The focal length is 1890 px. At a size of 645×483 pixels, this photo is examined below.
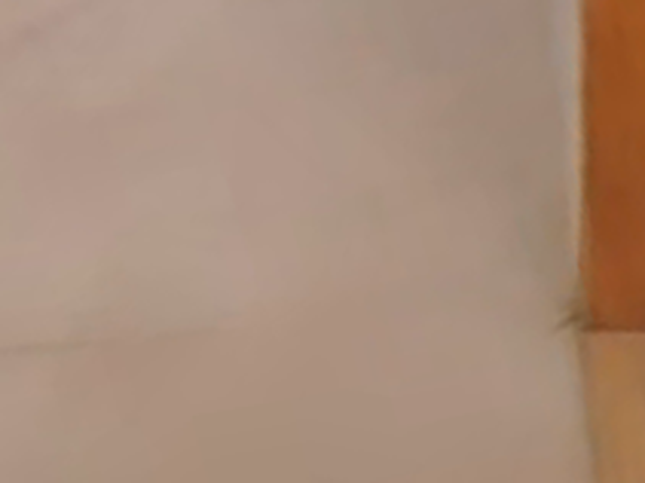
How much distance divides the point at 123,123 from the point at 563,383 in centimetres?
46.5

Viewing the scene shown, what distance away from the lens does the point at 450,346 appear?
145.8cm

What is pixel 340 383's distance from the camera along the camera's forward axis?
147.6 cm

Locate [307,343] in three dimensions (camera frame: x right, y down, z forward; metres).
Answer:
(-0.012, 0.081, 1.497)

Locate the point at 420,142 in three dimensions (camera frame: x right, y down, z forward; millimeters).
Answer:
(81, -82, 1565)

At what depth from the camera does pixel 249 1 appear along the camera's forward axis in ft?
5.481

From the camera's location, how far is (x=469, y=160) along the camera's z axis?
154.1 centimetres

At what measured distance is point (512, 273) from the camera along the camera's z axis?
1.465 meters

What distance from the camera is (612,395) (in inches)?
54.99

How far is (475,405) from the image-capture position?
4.713ft

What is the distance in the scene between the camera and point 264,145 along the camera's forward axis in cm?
159.9

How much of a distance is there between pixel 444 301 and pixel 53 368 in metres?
0.315

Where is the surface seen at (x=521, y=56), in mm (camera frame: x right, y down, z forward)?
(164, -153, 1563)

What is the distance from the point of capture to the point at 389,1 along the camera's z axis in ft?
5.353
